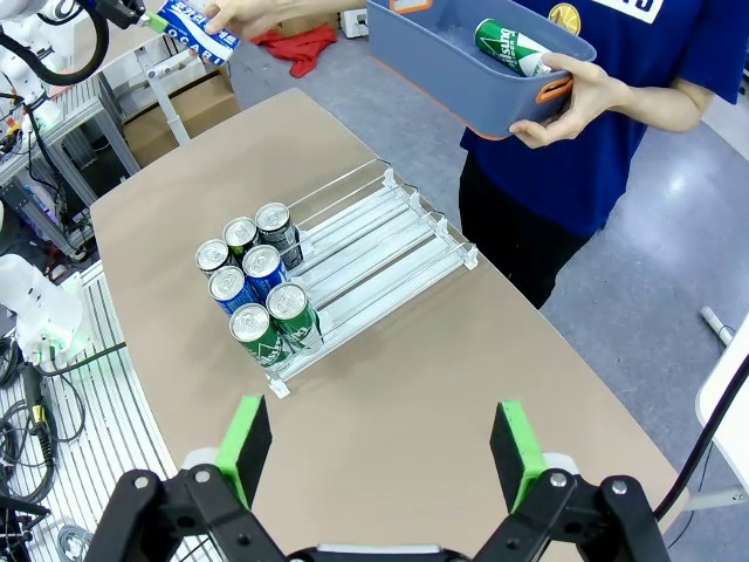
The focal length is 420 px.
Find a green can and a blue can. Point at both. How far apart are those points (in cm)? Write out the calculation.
Green can: at (503, 43), depth ≈ 46.2 cm
Blue can: at (263, 266), depth ≈ 53.7 cm
Gap in the image plane ≈ 42.3 cm
Depth gap = 53.7 - 46.2 = 7.5 cm
Distance = sqrt(gap in the image plane^2 + depth gap^2) = sqrt(42.3^2 + 7.5^2) = 43.0 cm
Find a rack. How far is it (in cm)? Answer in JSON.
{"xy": [378, 246], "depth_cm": 70.2}
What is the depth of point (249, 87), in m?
2.47
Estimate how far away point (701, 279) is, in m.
1.63
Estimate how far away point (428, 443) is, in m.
0.55
